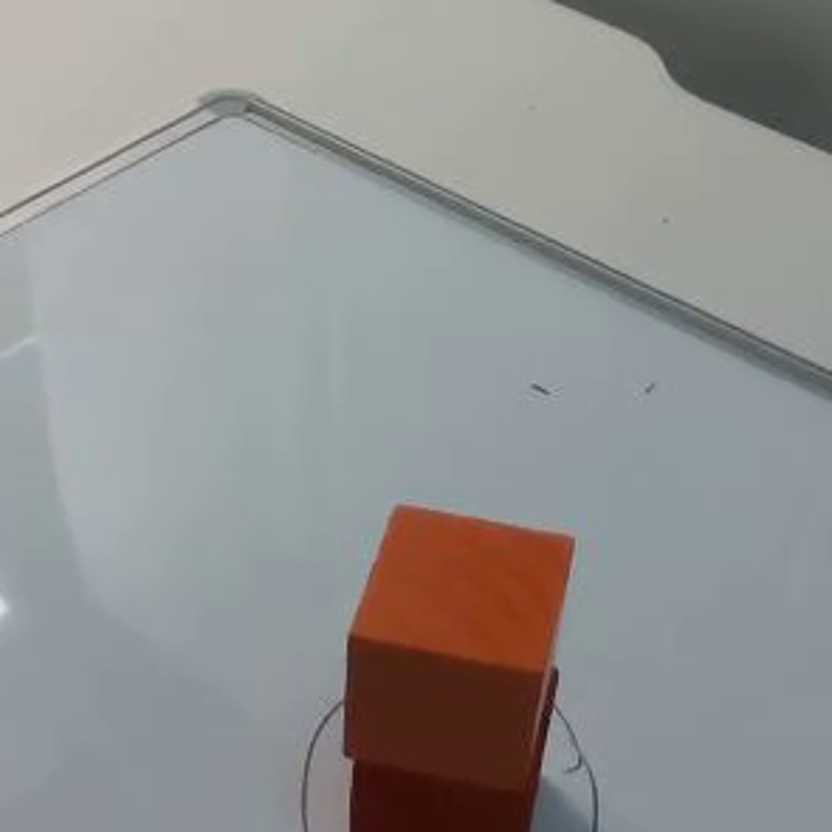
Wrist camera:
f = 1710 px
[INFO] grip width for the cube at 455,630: 48 millimetres
